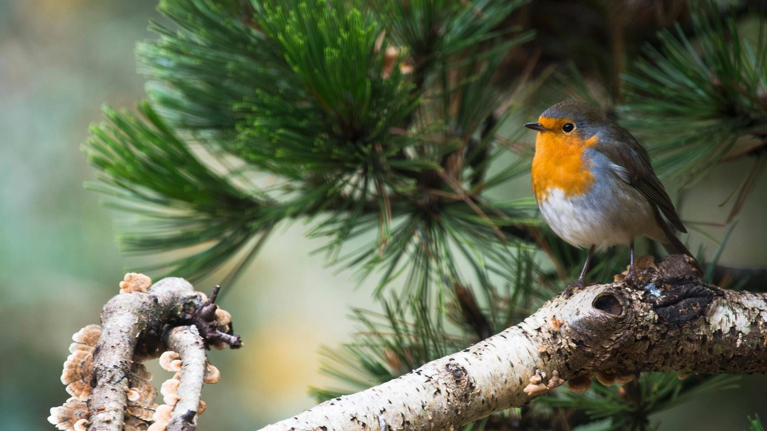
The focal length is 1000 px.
- the robin span across: 3 inches.
- the robin distance from lens: 23 inches.
